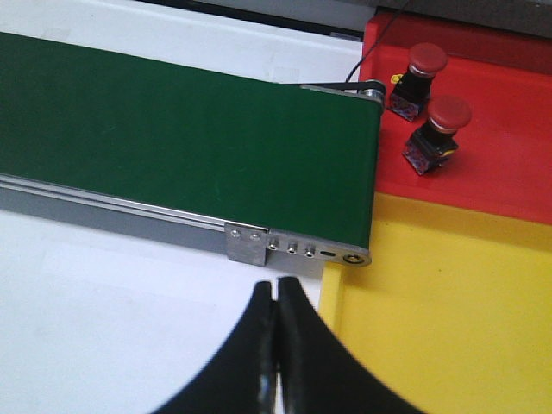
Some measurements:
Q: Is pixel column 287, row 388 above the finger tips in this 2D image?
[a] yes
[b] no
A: [b]
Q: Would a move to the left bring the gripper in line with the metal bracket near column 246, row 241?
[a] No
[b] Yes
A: [b]
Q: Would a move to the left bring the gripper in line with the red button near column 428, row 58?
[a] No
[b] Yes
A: [a]
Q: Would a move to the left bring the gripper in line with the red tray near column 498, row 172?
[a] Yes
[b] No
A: [b]
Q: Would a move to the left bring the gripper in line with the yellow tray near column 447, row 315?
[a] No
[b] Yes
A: [a]
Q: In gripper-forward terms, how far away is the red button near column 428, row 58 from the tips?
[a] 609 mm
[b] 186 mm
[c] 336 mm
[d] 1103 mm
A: [c]
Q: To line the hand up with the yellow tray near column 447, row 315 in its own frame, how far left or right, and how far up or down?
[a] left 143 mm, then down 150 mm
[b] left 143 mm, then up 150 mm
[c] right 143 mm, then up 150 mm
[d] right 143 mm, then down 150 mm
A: [d]
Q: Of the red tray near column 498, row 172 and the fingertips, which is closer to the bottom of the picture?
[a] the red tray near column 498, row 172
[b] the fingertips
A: [b]
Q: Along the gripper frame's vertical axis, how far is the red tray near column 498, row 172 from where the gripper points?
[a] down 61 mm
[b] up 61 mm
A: [a]
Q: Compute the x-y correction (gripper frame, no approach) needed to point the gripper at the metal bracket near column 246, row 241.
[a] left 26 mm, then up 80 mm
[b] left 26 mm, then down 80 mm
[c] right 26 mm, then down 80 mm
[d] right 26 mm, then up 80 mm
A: [b]
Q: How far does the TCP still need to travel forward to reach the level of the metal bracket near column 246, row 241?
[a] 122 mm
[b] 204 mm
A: [b]
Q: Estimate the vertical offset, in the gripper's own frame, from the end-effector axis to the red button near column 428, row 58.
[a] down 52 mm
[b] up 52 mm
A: [b]
